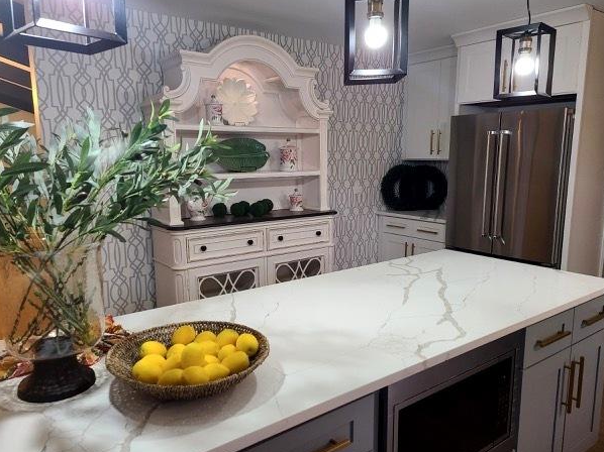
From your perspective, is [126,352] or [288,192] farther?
[288,192]

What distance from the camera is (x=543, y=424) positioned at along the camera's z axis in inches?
69.8

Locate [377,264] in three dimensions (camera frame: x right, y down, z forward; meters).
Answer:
(0.36, 0.18, 2.26)

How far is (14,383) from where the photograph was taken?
113cm

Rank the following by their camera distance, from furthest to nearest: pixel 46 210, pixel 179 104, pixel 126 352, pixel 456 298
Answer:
pixel 179 104 → pixel 456 298 → pixel 126 352 → pixel 46 210

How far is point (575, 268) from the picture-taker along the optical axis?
3.30 meters

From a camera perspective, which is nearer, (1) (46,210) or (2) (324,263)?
(1) (46,210)

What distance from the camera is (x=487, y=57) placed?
359 cm

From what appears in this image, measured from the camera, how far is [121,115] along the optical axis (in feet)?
10.5

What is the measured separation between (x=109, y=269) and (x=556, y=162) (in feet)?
10.1

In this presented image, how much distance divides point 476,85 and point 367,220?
1.56m

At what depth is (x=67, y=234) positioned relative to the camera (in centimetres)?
98

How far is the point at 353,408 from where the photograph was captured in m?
1.12

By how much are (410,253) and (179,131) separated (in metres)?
2.30

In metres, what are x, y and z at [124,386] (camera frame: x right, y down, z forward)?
(-0.41, 0.37, 1.10)

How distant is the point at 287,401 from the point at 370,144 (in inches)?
148

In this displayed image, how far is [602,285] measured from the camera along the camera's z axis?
1.91 meters

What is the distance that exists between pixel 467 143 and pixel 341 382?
289cm

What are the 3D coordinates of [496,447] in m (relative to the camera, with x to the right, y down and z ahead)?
(0.65, 0.74, 1.59)

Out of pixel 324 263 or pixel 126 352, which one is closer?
pixel 126 352

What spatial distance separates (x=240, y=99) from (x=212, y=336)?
2717 millimetres

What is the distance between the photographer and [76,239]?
101cm

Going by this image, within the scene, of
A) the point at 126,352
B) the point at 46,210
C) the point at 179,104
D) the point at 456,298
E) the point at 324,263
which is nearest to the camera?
the point at 46,210
